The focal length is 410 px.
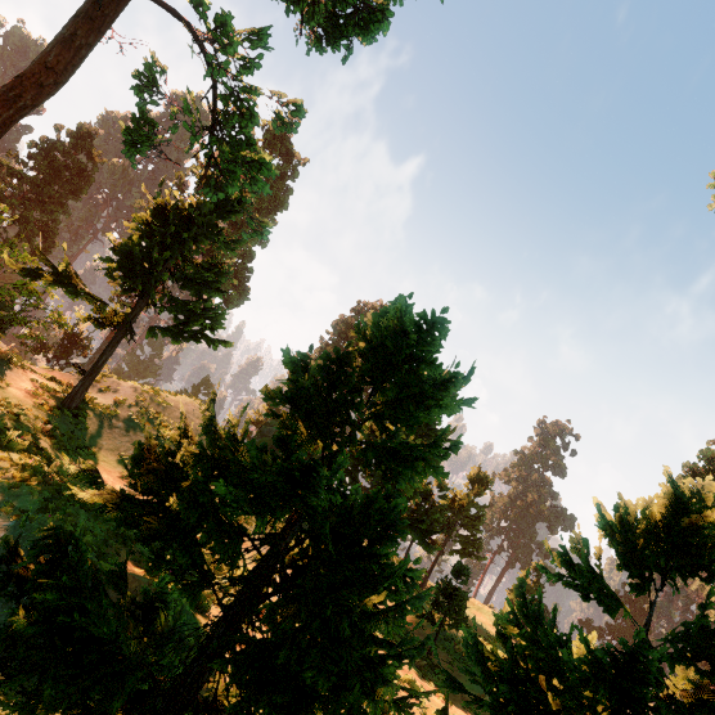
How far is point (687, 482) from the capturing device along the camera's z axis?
3.54 meters

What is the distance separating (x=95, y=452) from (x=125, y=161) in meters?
76.1

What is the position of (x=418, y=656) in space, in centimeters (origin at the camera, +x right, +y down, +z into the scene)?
(41, 197, 259)

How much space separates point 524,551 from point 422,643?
75.4 metres

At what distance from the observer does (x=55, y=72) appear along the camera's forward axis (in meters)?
9.43

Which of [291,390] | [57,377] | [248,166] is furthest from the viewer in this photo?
[57,377]

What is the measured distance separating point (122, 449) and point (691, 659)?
17030 mm

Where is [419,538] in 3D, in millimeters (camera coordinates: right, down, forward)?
(2783, 8028, 17647)

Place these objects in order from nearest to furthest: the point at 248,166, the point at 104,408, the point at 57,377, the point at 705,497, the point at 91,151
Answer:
1. the point at 705,497
2. the point at 248,166
3. the point at 104,408
4. the point at 57,377
5. the point at 91,151

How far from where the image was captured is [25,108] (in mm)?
9399

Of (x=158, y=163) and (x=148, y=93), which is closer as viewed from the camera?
(x=148, y=93)

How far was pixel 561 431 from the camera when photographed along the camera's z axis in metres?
73.5

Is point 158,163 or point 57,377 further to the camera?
point 158,163

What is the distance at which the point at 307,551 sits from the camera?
3.39 meters

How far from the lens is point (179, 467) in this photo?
293 cm

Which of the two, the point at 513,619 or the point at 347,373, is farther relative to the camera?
the point at 513,619

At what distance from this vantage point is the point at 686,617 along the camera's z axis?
7074 centimetres

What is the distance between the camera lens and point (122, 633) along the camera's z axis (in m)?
2.98

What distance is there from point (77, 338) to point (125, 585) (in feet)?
142

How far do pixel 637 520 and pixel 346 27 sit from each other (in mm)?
15708

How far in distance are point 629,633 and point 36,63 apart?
265 ft

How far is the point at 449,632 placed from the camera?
1763 centimetres

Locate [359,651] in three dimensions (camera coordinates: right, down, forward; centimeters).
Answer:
(1, 171, 230)
